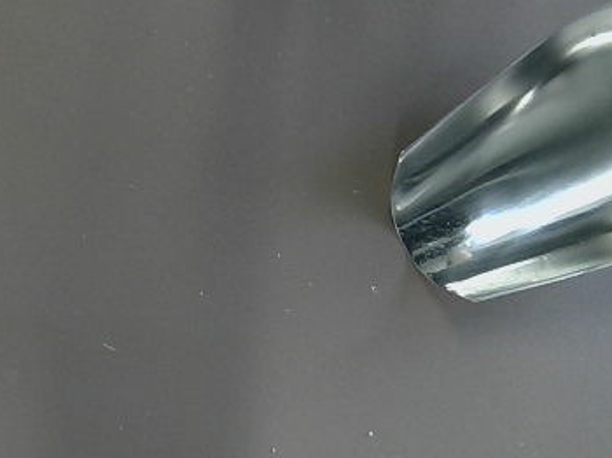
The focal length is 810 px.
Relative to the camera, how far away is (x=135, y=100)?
358 millimetres

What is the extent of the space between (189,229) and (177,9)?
0.097 m

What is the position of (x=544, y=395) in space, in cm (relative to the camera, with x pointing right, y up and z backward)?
(10.3, -7.2, -34.4)

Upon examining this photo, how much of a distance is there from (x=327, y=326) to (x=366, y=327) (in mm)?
17

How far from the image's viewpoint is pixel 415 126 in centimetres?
35.4

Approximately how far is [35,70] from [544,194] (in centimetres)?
22.4

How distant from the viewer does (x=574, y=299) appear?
347mm

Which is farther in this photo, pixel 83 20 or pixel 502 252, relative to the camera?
pixel 83 20

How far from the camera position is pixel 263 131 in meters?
0.356

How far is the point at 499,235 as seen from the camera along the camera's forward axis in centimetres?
33.1

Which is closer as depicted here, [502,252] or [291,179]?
[502,252]

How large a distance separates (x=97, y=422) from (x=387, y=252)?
14.6cm

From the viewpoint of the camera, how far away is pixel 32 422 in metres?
0.348

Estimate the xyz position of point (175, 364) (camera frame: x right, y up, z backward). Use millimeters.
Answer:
(-57, -59, -349)

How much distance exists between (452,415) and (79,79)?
219 mm

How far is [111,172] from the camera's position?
0.356m

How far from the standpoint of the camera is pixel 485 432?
0.343 metres

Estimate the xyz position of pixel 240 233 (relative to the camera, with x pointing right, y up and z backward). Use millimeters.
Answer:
(-29, -2, -353)

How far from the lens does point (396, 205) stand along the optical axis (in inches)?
13.59

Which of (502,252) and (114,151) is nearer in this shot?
(502,252)

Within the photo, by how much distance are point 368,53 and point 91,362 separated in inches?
7.12
